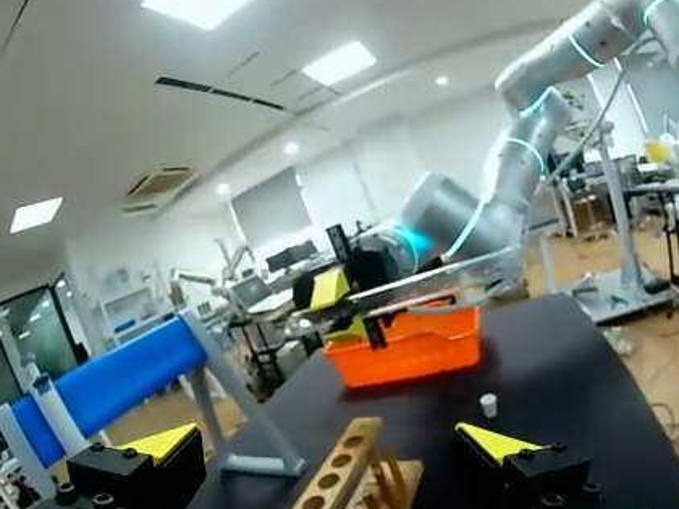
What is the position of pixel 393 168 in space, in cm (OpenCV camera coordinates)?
(85.4, -136.9, 529.6)

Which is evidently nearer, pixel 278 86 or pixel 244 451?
pixel 244 451

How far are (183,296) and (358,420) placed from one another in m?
2.930

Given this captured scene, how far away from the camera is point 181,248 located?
17.731 ft

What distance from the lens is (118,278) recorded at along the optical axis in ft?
13.633

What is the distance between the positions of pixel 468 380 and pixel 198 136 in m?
3.638

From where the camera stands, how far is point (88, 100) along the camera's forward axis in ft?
5.776

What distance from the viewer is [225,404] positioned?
2798 mm

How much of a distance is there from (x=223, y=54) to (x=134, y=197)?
2739 millimetres

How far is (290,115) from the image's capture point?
390.3 cm

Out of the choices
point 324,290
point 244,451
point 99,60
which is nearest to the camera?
point 324,290

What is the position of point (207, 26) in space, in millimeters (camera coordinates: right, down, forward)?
(-784, -1467, 1691)

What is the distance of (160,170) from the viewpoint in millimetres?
3661

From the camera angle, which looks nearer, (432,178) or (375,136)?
(432,178)

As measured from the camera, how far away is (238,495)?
1.270ft

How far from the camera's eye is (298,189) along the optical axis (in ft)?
19.643

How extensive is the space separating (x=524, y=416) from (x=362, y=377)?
1.075 ft

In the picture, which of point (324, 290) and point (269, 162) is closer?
point (324, 290)

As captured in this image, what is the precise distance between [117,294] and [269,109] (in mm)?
3243

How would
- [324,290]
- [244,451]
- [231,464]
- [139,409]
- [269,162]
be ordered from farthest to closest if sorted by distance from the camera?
[269,162] → [139,409] → [244,451] → [231,464] → [324,290]

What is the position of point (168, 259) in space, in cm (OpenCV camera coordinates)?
(-275.2, 1.1, 510.1)

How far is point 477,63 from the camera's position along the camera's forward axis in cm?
362.3

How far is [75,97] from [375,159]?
4.425 m
